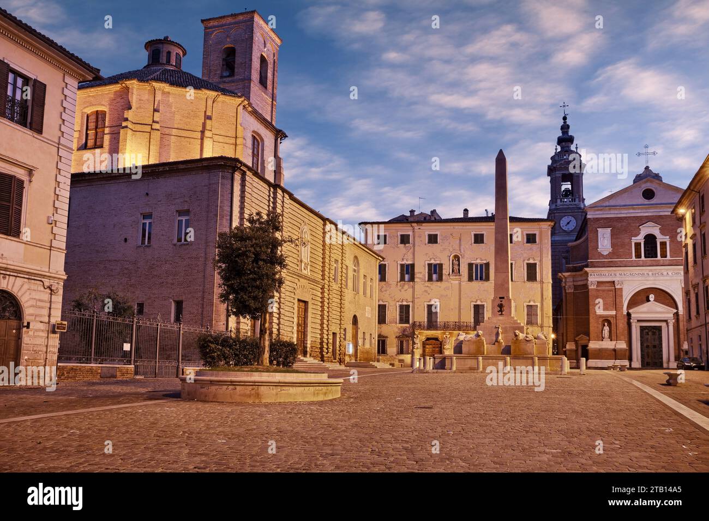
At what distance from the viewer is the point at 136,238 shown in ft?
95.5

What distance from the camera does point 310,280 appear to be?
37844 mm

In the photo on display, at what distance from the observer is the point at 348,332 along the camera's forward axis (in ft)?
147

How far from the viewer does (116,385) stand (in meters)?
17.6

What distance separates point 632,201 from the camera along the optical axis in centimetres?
5400

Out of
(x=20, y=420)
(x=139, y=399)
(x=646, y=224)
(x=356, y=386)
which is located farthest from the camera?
(x=646, y=224)

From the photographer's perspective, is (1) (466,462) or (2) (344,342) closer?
(1) (466,462)

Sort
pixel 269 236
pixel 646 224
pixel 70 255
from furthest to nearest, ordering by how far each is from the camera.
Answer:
pixel 646 224 > pixel 70 255 > pixel 269 236

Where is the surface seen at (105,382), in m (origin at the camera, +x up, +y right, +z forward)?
(-3.69, -7.53, 18.83)

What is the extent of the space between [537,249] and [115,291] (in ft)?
128

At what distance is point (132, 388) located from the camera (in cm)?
1620

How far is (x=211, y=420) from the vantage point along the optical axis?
920 centimetres

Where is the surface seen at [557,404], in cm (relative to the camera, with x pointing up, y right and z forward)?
(-294, 415, 1271)

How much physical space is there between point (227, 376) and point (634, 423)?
7.43 meters

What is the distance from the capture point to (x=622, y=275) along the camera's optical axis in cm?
5381

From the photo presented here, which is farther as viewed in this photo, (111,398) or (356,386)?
(356,386)

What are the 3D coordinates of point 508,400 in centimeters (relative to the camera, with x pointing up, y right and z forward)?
(-305, 333, 1349)

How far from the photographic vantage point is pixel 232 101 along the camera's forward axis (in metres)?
34.0

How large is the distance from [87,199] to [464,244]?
3592 cm

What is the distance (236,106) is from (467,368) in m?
18.6
